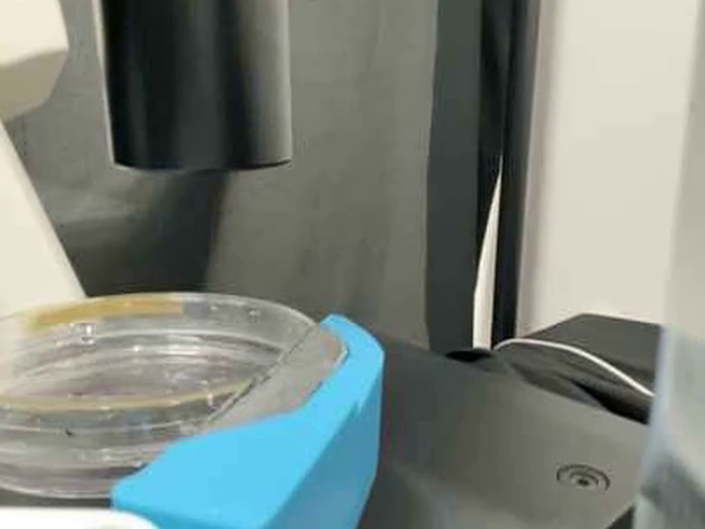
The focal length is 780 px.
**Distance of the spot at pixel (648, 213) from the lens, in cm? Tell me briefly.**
The estimated depth of the spot at pixel (648, 213) from the camera is 69.7 cm.

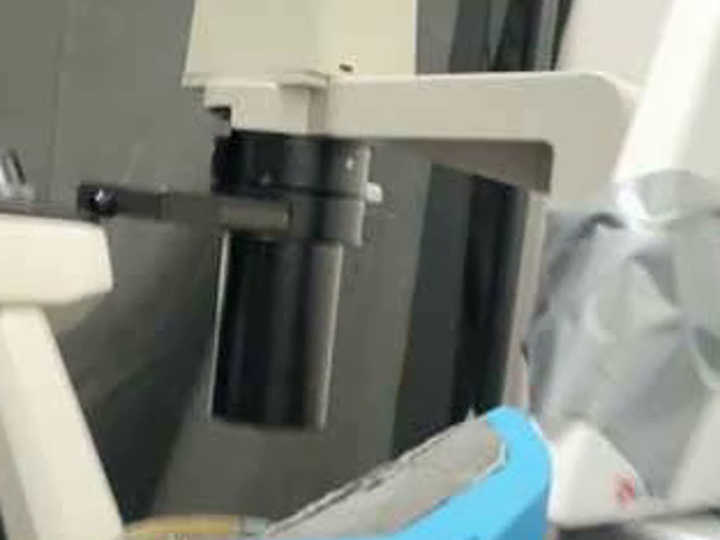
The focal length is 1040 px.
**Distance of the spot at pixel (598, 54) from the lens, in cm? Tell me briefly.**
The estimated depth of the spot at pixel (598, 54) from the camera is 121.9 cm.

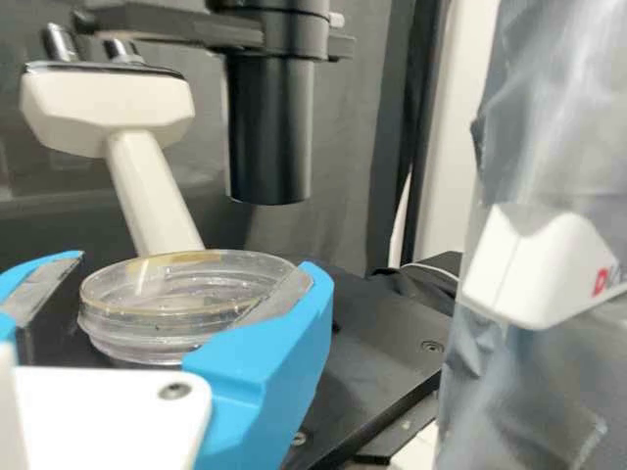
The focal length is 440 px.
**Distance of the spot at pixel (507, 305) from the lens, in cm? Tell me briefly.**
The estimated depth of the spot at pixel (507, 305) from the camera is 9.1 cm.

